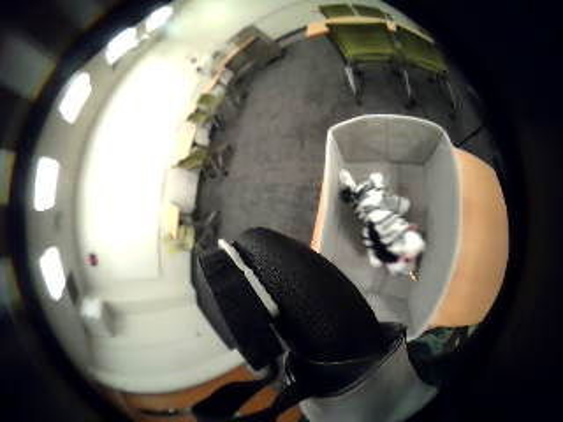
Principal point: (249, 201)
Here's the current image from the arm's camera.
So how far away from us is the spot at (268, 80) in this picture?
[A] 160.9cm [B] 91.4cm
[A] 160.9cm
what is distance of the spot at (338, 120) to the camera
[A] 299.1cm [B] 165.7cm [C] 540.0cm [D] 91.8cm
[D] 91.8cm
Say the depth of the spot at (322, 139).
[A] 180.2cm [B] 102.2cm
[B] 102.2cm
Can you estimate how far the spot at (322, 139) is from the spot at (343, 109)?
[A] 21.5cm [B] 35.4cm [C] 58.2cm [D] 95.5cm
[B] 35.4cm
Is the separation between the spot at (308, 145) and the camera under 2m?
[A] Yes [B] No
[A] Yes
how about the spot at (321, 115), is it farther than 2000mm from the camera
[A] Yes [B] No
[B] No
